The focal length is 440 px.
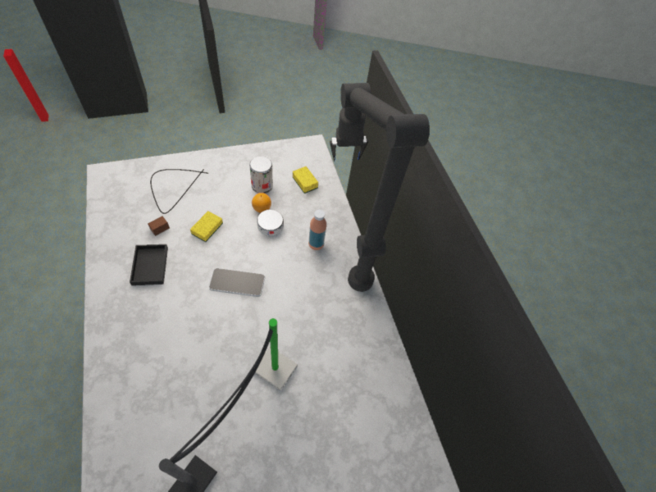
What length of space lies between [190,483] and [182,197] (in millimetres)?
865

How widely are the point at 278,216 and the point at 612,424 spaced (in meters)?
1.75

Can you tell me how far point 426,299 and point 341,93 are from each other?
2.229ft

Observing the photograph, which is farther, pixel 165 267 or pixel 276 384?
pixel 165 267

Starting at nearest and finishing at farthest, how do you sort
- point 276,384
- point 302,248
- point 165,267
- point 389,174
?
point 389,174, point 276,384, point 165,267, point 302,248

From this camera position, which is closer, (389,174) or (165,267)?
(389,174)

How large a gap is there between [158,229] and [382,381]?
80.7cm

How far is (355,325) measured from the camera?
1.25 m

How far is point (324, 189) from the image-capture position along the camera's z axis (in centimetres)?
152.8

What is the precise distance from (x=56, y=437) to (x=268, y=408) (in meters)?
1.15

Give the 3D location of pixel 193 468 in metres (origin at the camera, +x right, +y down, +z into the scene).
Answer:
(-0.309, 0.513, 1.006)

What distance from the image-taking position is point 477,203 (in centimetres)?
258.3

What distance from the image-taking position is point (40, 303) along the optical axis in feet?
6.61

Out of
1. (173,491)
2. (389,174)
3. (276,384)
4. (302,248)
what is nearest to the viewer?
(389,174)

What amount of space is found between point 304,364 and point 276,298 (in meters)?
0.21

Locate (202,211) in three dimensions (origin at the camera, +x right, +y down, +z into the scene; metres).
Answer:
(-0.409, -0.114, 1.431)

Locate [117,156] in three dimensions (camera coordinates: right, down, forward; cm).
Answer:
(-122.6, -52.3, 254.8)

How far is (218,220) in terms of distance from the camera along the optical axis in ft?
4.53

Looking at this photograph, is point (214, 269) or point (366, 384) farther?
point (214, 269)

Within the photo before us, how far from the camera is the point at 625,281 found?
2.36 m

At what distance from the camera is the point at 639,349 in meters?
2.15

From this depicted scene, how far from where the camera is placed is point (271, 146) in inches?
63.83

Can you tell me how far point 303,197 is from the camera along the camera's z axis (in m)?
1.50
